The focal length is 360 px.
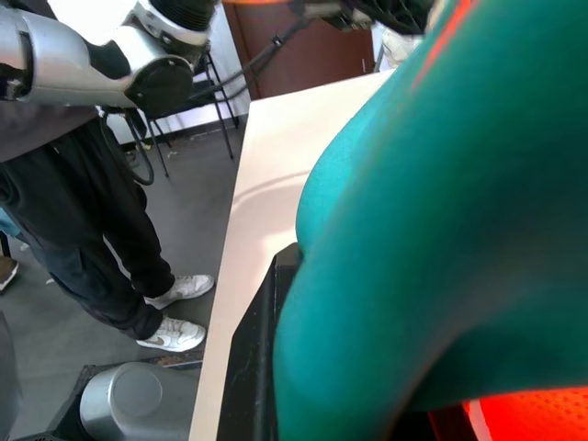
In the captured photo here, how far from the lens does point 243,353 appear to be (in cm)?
6.6

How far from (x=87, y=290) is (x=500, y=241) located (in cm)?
115.0

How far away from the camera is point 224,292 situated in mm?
339

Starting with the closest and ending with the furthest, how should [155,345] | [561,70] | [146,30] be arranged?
[561,70]
[146,30]
[155,345]

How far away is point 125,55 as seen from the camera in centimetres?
30.3

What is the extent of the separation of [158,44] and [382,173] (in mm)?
329

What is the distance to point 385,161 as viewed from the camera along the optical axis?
49 mm

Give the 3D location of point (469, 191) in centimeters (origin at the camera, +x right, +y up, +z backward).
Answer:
(2.3, 0.4, -4.6)

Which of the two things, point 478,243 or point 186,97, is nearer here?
point 478,243

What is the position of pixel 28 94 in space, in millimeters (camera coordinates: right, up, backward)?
(-193, 94, -265)

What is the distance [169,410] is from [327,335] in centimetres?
39.8

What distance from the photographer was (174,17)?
0.301 metres

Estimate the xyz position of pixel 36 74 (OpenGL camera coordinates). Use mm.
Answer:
(-184, 106, -261)

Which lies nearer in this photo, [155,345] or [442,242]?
[442,242]

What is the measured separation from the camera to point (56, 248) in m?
0.892

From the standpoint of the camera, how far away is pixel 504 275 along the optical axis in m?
0.054

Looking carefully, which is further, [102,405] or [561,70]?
[102,405]

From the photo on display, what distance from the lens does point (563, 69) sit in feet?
0.126

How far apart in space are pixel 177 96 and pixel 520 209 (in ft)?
1.135

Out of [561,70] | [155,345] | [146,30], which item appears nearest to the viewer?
[561,70]

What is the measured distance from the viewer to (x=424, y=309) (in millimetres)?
52

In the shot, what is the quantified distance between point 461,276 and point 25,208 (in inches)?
38.23

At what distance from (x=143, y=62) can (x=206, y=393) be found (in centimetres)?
27.4
